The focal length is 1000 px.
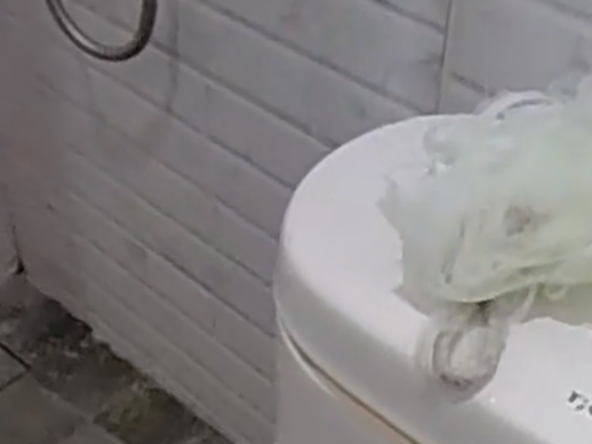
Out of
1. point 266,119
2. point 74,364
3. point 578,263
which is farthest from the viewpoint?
point 74,364

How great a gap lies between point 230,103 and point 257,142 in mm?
45

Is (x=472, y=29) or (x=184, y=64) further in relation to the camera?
(x=184, y=64)

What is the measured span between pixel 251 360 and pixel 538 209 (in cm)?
81.6

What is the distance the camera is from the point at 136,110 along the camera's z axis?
3.567 feet

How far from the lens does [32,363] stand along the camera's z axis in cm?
142.9

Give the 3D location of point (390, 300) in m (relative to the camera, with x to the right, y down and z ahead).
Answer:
(0.040, 0.034, 0.429)

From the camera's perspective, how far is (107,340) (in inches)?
56.41

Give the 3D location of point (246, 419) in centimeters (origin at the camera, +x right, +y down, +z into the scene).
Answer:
(-6.4, 25.2, 127.4)

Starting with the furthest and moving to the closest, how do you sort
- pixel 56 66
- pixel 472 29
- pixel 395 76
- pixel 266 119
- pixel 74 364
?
pixel 74 364 > pixel 56 66 > pixel 266 119 > pixel 395 76 > pixel 472 29

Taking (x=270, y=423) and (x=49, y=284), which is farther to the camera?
(x=49, y=284)

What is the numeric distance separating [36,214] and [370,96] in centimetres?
76.7

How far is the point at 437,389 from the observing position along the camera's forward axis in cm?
38.7

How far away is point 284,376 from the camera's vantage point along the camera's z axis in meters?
0.547

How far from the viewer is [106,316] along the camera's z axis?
4.622ft

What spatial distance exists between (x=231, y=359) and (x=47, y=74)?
1.343 ft

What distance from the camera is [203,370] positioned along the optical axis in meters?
1.279

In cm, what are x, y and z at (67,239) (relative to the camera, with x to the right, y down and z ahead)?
(-31.8, 2.4, 138.1)

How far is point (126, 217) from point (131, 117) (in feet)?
0.582

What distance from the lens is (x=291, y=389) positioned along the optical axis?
1.806ft

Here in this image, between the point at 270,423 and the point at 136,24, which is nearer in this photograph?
the point at 136,24

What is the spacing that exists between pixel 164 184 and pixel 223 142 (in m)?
0.163

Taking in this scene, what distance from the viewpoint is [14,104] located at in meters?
1.288
